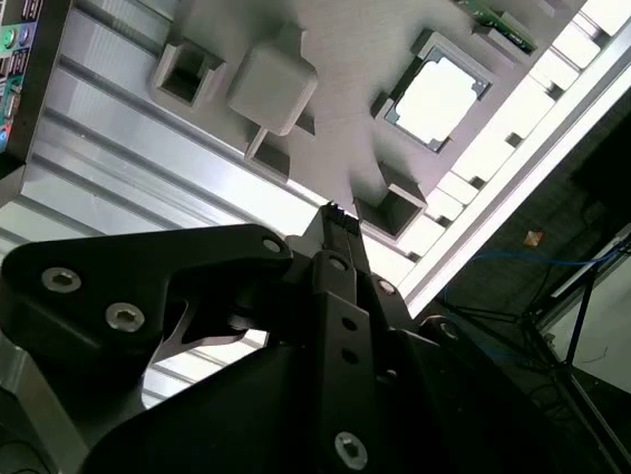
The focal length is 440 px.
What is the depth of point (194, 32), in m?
0.284
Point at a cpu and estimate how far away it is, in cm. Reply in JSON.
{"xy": [439, 99], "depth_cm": 29.0}
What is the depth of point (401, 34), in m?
0.282
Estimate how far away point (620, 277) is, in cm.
119.1
